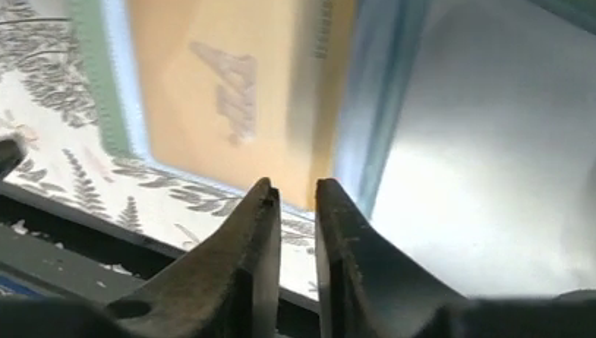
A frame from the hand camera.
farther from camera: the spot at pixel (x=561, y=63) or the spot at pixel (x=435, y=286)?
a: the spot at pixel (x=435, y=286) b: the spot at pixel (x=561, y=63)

b: the spot at pixel (x=561, y=63)

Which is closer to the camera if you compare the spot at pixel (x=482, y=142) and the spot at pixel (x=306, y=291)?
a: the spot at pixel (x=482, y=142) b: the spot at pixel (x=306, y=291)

a: the spot at pixel (x=482, y=142)

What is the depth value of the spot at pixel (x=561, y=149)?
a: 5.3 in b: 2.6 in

a: 5.3 in

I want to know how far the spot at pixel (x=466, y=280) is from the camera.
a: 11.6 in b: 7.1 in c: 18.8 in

b: 7.1 in

